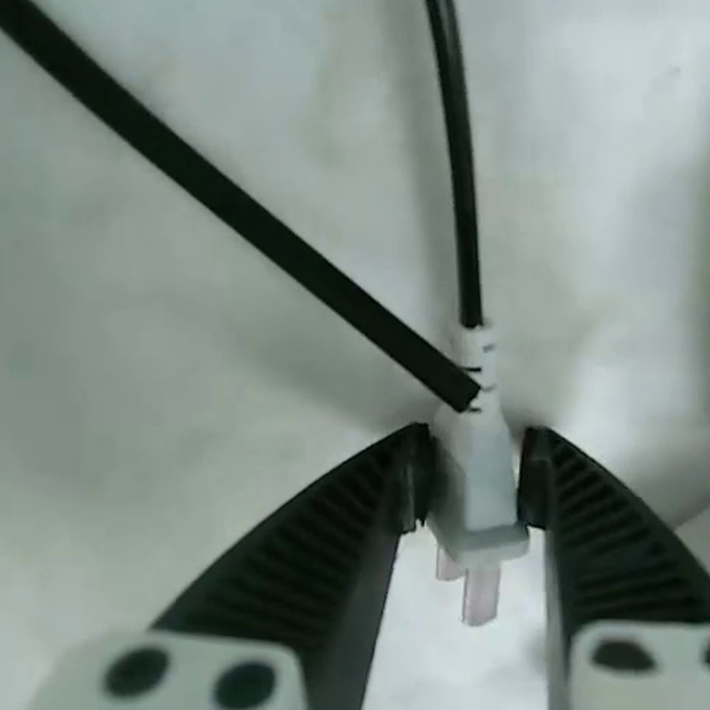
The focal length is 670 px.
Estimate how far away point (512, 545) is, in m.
0.120
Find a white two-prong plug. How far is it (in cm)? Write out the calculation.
Pixel: (475, 524)
Edge pixels: (435, 482), (514, 469)
Size in pixels = √((514 − 435)² + (482 − 469)²) = 80 px
Actual size ≈ 1.5 cm
Distance = focal length × actual size / size in pixels = 670 × 1.5 / 80 = 12.6 cm
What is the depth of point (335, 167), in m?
0.105
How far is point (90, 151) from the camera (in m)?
0.106
